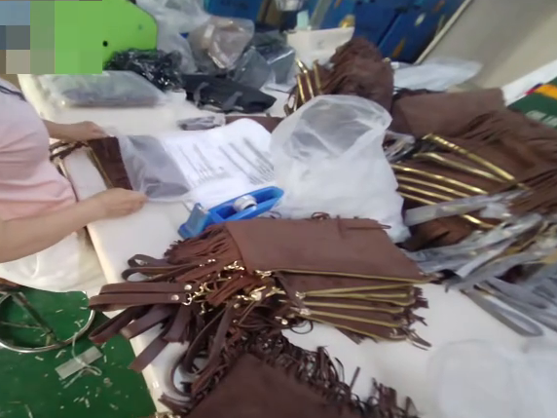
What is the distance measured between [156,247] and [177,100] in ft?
2.785

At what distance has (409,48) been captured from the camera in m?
3.727

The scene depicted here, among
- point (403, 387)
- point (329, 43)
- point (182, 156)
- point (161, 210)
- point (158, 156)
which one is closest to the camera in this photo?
point (403, 387)

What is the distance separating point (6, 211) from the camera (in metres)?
0.389

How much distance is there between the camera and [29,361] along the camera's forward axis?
766 mm

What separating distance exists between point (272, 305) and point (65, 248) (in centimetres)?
44.1

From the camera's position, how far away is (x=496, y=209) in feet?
2.193

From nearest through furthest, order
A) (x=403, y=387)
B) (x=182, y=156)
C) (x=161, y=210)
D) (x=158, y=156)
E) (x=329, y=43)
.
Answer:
(x=403, y=387) → (x=161, y=210) → (x=158, y=156) → (x=182, y=156) → (x=329, y=43)

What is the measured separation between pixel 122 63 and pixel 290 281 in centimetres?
114.4

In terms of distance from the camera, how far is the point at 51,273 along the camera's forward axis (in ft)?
1.655

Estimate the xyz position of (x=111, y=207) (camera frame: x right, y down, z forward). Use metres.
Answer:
(-0.296, -0.011, 0.500)

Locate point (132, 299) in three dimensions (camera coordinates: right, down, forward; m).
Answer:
(-0.210, 0.171, 0.389)

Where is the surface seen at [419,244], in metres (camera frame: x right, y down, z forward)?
(0.283, 0.108, 0.740)

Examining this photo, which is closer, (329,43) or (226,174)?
(226,174)

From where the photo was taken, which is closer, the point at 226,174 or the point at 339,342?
the point at 339,342

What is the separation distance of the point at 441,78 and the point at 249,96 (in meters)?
0.661

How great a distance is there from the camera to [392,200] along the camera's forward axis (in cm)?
69.9

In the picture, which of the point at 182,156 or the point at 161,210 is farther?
the point at 182,156

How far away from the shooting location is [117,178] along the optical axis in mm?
631

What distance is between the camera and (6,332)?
2.612ft

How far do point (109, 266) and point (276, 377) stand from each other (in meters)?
0.352

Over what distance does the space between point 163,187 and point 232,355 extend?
17.49 inches

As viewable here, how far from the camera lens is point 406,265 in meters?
0.540
